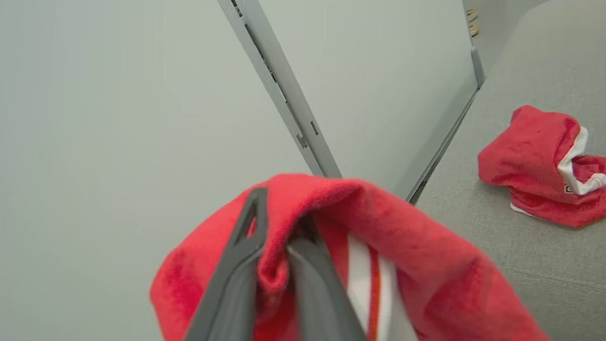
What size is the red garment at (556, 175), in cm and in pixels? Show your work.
Real span ≈ 16.2 cm
Opposite edges: (505, 131), (604, 216)
Apparent span = √((604 − 505)² + (216 − 131)²) = 130 px
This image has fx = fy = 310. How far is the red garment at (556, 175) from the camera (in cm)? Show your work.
Depth = focal length × real span / apparent span = 310 × 16.2 / 130 = 38.6 cm
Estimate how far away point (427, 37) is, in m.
1.013
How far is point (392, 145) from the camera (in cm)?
95.0
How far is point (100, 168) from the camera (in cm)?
46.8
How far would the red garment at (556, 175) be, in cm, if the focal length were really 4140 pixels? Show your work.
Depth = focal length × real span / apparent span = 4140 × 16.2 / 130 = 515.9 cm
